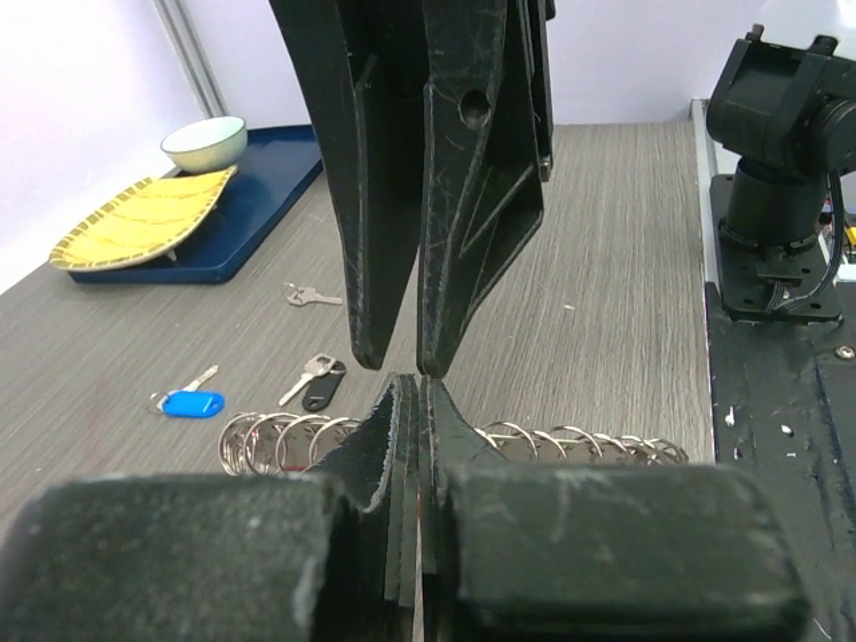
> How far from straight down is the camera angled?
50°
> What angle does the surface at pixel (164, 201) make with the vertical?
86°
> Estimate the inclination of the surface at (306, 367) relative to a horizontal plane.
0°
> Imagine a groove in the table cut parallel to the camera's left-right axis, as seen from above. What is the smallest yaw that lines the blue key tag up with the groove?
6°
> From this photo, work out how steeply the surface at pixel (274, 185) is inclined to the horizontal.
1°
